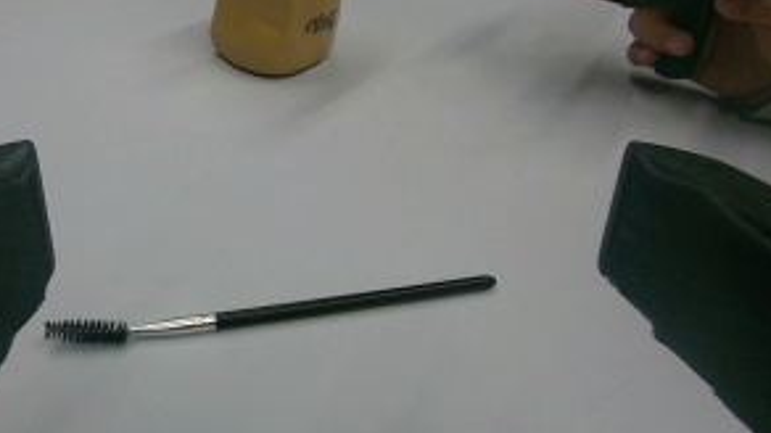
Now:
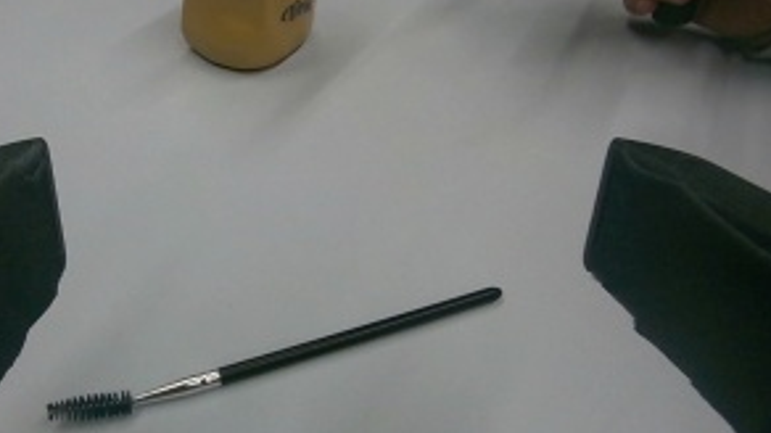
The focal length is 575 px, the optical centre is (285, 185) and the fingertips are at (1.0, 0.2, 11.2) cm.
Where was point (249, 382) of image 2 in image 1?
[243, 330]
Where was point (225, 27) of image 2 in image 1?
[252, 32]
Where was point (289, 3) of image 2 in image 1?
[313, 16]
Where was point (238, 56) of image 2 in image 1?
[261, 61]
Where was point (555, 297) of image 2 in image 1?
[552, 291]
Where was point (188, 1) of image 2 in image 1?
[220, 6]
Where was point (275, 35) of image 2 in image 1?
[298, 45]
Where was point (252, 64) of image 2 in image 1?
[273, 70]
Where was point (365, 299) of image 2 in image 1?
[363, 273]
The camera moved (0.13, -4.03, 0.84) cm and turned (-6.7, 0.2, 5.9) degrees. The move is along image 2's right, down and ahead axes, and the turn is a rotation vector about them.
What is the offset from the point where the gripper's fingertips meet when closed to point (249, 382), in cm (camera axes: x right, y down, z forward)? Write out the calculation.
Match in image 1: (243, 330)
Lens distortion: small
With the camera's turn undone = (243, 330) rotated by (6.7, -0.2, -5.9) degrees = (253, 264)
Shift in y = 264 - 382 = -118 px
Pixels from centre = 264 - 185 = 79 px
Depth = (focal length · move down - pixels from centre · move ahead) / shift = (575 · (-4.03) - 79 · 0.84) / (-118) = (-2317.25 - 66.36) / (-118) = -2383.61 / (-118) = 20.2 cm
Right of the camera = (x - centre x) · depth / focal length = (249 - 285) · 20.2 / 575 = -1.3 cm
Down from the camera = (y - centre y) · depth / focal length = (382 - 185) · 20.2 / 575 = 6.9 cm
From the fingertips = (right, down, depth) - fingertips = (-1.3, 6.9, 20.2) - (1.0, 0.2, 11.2) = (-2.3, 6.7, 9.0) cm
Would closing now pinch that exact spot? no
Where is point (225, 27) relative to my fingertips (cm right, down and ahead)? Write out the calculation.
Match in image 1: (252, 32)
Lens distortion: small
With the camera's turn undone = (252, 32) rotated by (6.7, -0.2, -5.9) degrees = (229, -38)
Shift in y = -38 - 27 = -65 px
Pixels from centre = -38 - 185 = -223 px
Depth = (focal length · move down - pixels from centre · move ahead) / shift = (575 · (-4.03) - (-223) · 0.84) / (-65) = (-2317.25 - (-187.32)) / (-65) = -2129.93 / (-65) = 32.8 cm
Right of the camera = (x - centre x) · depth / focal length = (225 - 285) · 32.8 / 575 = -3.4 cm
Down from the camera = (y - centre y) · depth / focal length = (27 - 185) · 32.8 / 575 = -9.0 cm
From the fingertips = (right, down, depth) - fingertips = (-3.4, -9.0, 32.8) - (1.0, 0.2, 11.2) = (-4.4, -9.2, 21.6) cm
Would closing now pinch that exact spot? no
